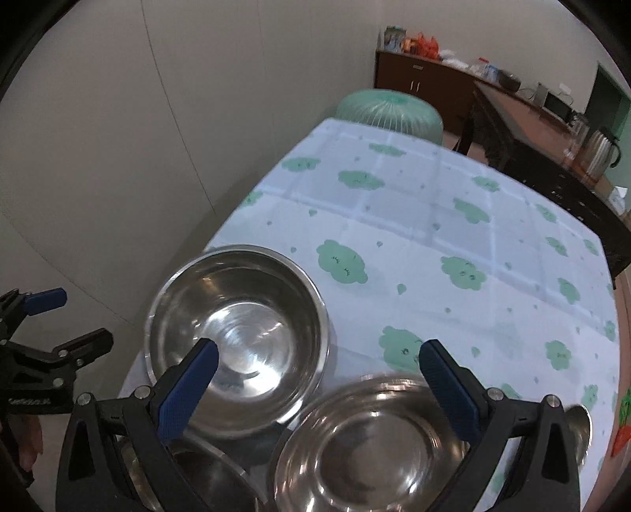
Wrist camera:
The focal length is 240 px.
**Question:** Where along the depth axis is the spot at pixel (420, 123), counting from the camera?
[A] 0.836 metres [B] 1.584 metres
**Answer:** [A]

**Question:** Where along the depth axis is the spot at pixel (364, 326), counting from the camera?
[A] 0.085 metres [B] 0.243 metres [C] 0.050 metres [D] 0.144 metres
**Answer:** [B]

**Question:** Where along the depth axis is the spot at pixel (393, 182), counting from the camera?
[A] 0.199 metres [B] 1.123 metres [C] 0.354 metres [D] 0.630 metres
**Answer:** [C]

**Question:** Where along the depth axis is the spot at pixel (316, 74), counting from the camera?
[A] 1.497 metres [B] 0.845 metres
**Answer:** [B]

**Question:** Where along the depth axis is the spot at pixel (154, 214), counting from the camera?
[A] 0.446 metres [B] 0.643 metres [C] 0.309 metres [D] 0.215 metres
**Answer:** [A]

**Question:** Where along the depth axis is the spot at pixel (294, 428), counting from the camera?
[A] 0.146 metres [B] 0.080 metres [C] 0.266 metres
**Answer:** [A]

